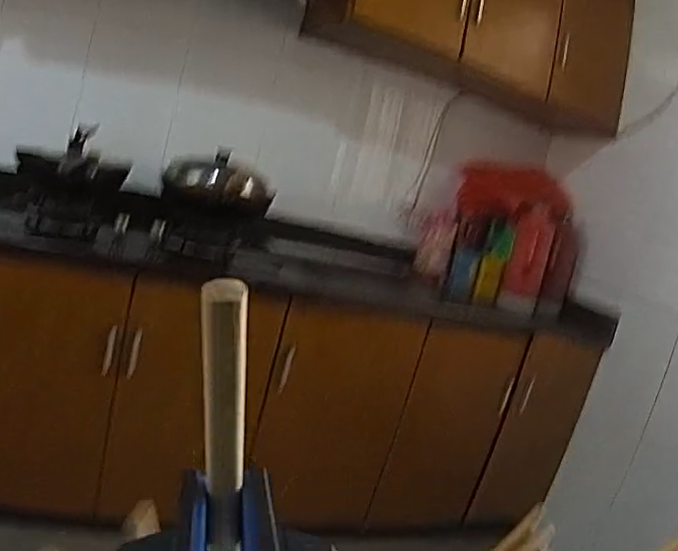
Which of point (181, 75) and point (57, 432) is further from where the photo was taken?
point (181, 75)

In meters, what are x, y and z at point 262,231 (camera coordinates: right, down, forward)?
(-0.240, -0.140, 1.949)

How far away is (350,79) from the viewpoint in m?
1.971

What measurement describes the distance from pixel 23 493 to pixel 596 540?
173.5 cm

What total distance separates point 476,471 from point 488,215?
0.862 m

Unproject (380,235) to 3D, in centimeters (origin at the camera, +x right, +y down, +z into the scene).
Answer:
(14.3, -13.7, 212.7)

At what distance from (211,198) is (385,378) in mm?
641

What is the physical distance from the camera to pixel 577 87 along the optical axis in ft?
6.265

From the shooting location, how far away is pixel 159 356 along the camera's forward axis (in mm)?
1347

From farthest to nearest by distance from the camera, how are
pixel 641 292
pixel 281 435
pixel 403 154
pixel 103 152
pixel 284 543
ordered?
1. pixel 403 154
2. pixel 641 292
3. pixel 103 152
4. pixel 281 435
5. pixel 284 543

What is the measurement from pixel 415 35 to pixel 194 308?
3.189 ft

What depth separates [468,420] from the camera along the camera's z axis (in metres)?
1.751

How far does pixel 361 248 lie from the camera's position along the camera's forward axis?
209.7cm

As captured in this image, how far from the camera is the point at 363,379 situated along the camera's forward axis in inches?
61.96

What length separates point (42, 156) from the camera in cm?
131.6

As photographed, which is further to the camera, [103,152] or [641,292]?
[641,292]

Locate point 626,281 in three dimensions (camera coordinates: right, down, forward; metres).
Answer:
(0.969, -0.002, 1.907)

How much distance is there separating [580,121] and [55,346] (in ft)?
5.885

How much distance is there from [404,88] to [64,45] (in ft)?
3.645

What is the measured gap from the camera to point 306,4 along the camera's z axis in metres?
1.848

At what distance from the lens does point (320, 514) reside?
163.9 centimetres

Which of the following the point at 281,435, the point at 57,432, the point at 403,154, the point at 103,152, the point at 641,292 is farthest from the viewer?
the point at 403,154

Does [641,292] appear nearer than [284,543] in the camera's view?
No
